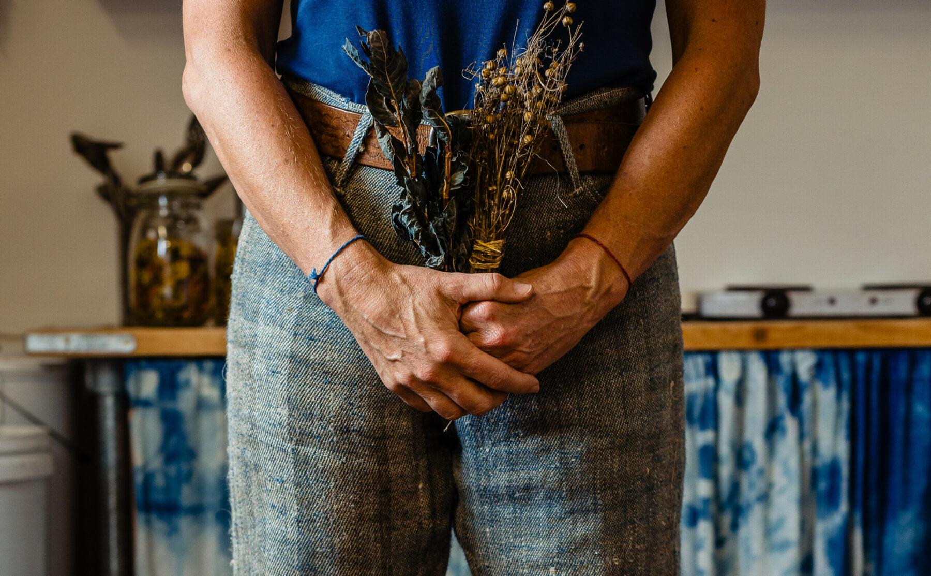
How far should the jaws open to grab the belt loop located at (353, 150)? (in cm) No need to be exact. 1 centimeter.
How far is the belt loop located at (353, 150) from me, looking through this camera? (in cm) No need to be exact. 82 centimeters.
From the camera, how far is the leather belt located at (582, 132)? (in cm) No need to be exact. 83 centimeters.
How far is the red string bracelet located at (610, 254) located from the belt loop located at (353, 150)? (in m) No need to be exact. 0.23 meters.
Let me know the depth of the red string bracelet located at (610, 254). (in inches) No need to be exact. 31 inches.
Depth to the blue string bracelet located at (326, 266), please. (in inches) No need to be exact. 30 inches.
